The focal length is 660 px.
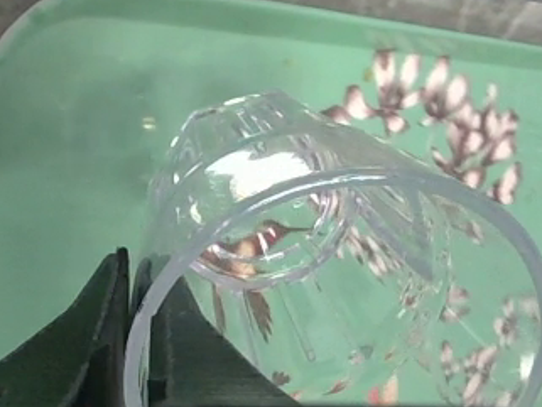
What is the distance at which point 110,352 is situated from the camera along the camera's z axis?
89 millimetres

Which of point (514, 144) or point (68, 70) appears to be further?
point (514, 144)

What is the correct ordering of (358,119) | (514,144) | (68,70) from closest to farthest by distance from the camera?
(68,70) < (358,119) < (514,144)

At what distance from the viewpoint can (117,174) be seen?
21.8cm

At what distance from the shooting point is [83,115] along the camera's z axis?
0.203m

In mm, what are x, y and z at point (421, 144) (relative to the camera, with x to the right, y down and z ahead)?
(70, -28, 326)

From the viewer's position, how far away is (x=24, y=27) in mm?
176

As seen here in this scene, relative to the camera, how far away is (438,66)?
31.9 centimetres

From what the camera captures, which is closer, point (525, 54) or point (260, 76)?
point (260, 76)

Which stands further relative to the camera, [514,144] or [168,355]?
[514,144]

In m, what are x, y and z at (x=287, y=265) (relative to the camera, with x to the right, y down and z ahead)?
(0.005, 0.022, 0.241)

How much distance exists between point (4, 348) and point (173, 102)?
0.327 feet

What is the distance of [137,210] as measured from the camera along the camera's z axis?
227 mm

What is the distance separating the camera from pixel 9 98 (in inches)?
7.27

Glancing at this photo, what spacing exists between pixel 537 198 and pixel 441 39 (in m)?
0.165

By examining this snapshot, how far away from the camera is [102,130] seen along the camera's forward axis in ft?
0.686

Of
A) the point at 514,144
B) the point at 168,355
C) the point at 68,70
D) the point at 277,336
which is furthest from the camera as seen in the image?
the point at 514,144

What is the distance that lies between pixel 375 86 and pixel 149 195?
0.119 m

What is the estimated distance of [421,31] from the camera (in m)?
0.284

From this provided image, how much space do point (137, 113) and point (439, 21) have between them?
0.166 metres

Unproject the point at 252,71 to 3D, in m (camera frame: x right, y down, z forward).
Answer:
(-0.007, -0.048, 0.245)

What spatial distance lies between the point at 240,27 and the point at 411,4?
100 mm

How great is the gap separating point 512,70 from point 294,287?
0.196 metres
